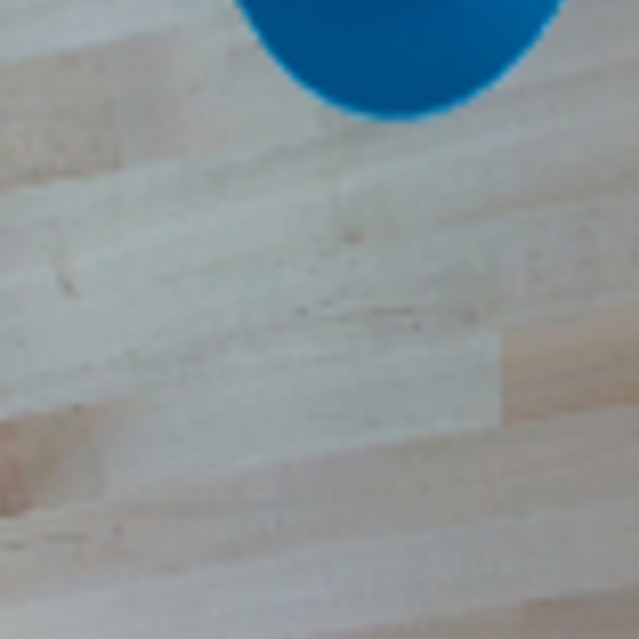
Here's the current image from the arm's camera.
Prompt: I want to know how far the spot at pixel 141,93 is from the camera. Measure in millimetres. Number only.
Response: 342

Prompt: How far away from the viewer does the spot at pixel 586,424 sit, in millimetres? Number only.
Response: 406

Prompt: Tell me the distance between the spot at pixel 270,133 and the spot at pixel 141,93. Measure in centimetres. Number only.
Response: 4.6

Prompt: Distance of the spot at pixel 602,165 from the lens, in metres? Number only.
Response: 0.357

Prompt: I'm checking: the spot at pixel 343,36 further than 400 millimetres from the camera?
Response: No

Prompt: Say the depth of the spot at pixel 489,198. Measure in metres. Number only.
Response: 0.362

